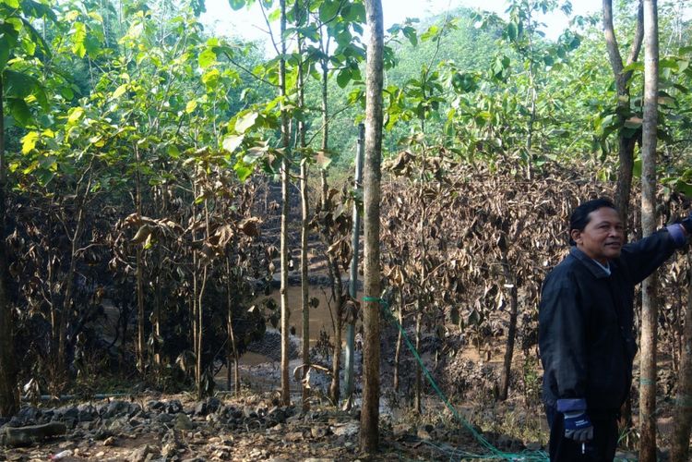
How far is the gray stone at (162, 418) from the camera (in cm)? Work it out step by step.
Edge pixels: (154, 418), (174, 417)
Actual span ≈ 14.2 cm
Span in the image = √((174 - 154)² + (418 - 417)²) = 20 px
Focal length ≈ 700 px
Depth = focal length · actual span / span in the image = 700 · 14.2 / 20 = 497.0 cm
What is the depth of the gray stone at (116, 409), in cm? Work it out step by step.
Edge pixels: (105, 410), (129, 406)
Actual span ≈ 18.9 cm
Span in the image = √((129 - 105)² + (410 - 406)²) = 24 px
Depth = focal length · actual span / span in the image = 700 · 18.9 / 24 = 551.2 cm
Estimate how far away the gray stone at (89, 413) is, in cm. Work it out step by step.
Edge pixels: (78, 413), (98, 413)
Actual span ≈ 15.1 cm
Span in the image = 98 - 78 = 20 px
Depth = focal length · actual span / span in the image = 700 · 15.1 / 20 = 528.5 cm
